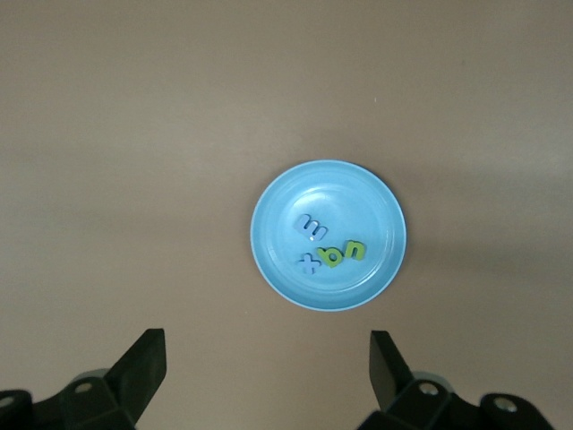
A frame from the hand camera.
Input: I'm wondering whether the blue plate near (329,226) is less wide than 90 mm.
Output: No.
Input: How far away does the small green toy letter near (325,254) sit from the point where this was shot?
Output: It's roughly 464 mm from the lens.
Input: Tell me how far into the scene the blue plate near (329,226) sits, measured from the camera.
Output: Looks like 463 mm.
